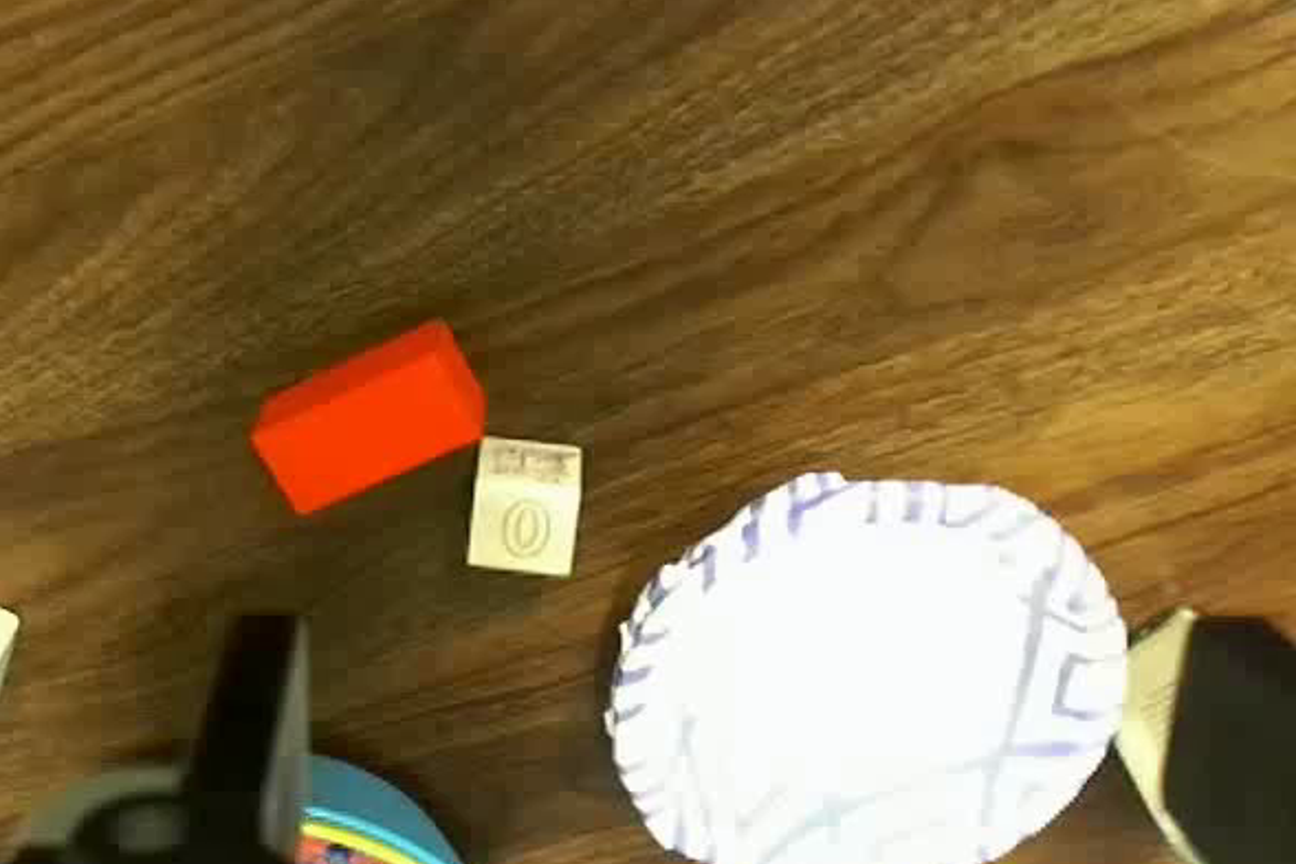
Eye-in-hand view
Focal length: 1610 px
| width (the orange-red block at (383, 412)) | 35 millimeters. |
| the orange-red block at (383, 412) real-world length | 64 millimeters. |
